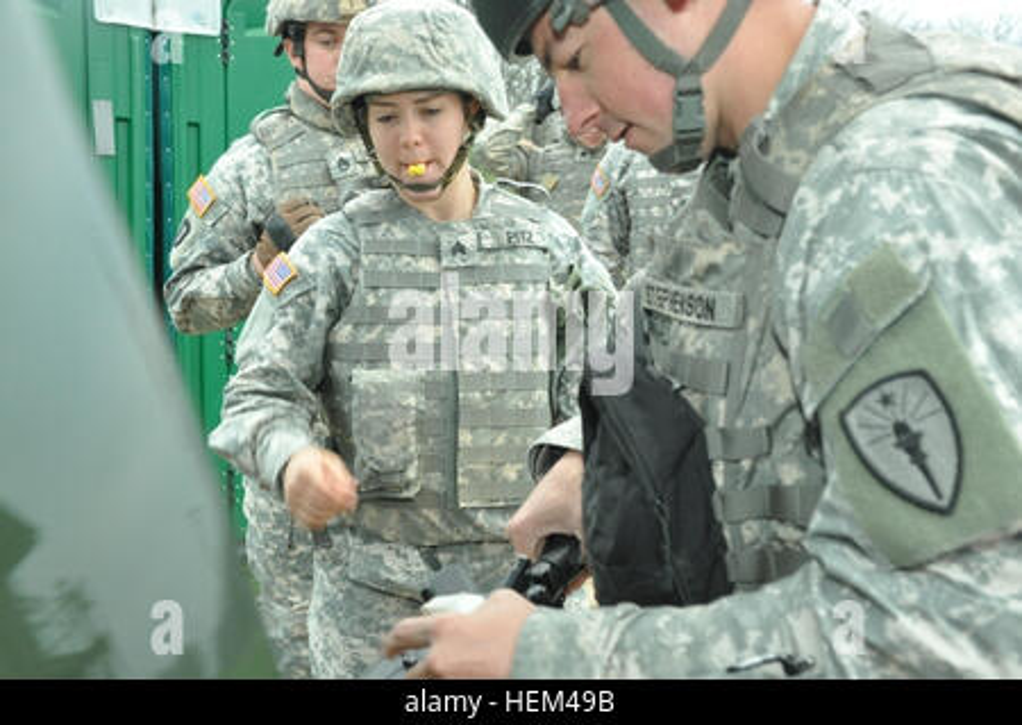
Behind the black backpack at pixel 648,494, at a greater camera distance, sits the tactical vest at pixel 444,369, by 1.0 m.
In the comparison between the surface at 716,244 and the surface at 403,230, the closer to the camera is the surface at 716,244.
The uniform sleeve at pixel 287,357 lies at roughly 3.2 m from the camera.
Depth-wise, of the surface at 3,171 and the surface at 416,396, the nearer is the surface at 3,171.
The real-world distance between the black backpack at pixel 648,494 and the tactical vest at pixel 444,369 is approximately 1.0 m.
